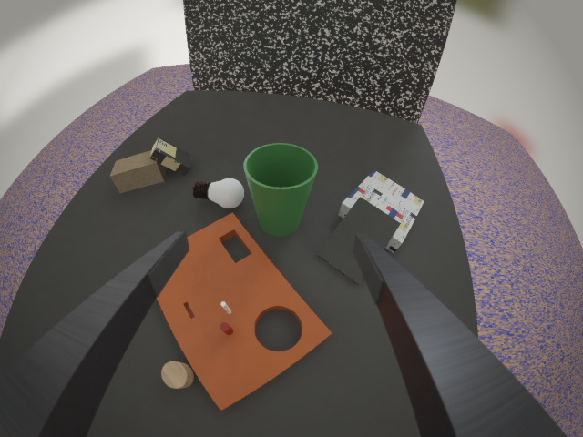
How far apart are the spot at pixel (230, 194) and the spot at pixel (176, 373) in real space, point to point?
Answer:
23 centimeters.
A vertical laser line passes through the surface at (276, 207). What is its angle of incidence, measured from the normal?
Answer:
83 degrees.
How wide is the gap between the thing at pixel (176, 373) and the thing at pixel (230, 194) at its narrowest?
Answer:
21 centimeters.
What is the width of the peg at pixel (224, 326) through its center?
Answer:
1 centimeter.
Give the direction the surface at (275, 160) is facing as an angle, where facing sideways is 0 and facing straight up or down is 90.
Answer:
7 degrees.
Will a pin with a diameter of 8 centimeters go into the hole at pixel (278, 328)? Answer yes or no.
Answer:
No.
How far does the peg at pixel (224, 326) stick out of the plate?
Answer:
2 centimeters.
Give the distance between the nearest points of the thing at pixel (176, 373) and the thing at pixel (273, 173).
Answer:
19 centimeters.
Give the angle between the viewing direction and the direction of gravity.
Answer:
38 degrees.
